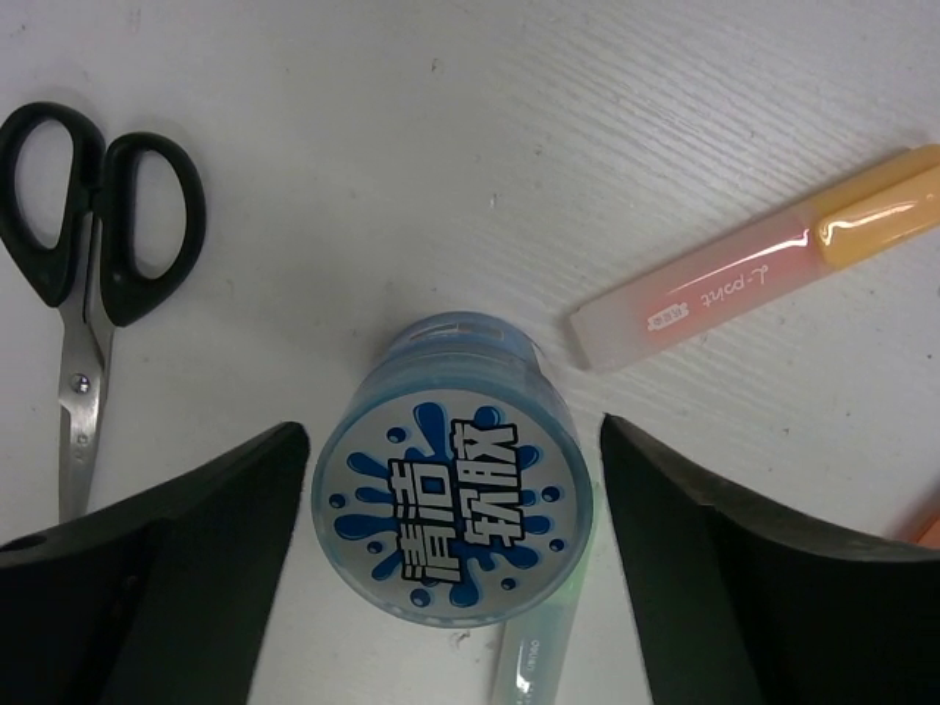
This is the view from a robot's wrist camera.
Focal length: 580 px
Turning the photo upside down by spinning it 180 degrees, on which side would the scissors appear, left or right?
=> right
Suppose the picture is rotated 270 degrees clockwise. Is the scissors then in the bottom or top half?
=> bottom
